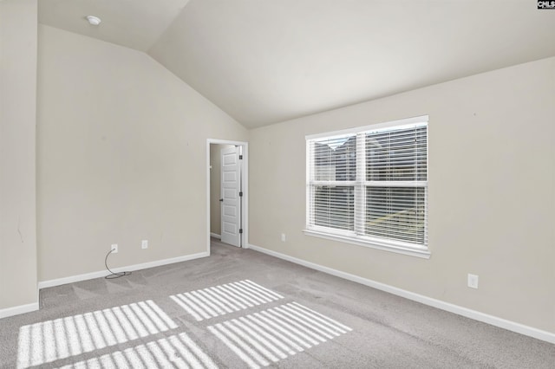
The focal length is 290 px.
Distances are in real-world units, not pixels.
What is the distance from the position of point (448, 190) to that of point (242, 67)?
2.91 m

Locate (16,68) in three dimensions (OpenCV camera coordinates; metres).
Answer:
(-2.55, -1.13, 2.86)

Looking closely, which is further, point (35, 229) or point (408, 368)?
point (35, 229)

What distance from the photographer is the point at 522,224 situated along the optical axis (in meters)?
2.55

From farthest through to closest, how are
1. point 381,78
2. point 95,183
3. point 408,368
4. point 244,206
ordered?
point 244,206, point 95,183, point 381,78, point 408,368

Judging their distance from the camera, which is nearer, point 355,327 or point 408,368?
point 408,368

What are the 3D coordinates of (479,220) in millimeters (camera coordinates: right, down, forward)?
(1924, 343, 2799)

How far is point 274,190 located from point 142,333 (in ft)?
10.1

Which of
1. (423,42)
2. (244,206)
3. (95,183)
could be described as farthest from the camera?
(244,206)

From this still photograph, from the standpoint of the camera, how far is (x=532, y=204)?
8.21 ft

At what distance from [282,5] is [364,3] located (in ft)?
2.56

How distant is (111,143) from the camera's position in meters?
4.16

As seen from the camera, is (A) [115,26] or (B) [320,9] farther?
(A) [115,26]

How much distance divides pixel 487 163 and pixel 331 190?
198 centimetres

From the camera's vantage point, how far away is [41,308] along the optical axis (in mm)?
3039

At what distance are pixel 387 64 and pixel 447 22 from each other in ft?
2.22

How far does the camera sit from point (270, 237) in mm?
5266

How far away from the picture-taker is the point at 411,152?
334 cm

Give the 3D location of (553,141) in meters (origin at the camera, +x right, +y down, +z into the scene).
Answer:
(2.25, -0.35, 2.39)

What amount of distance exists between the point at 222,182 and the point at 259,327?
3.99 meters

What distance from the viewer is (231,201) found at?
5.99 metres

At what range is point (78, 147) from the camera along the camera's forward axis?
12.8 feet

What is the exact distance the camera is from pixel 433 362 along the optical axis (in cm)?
216
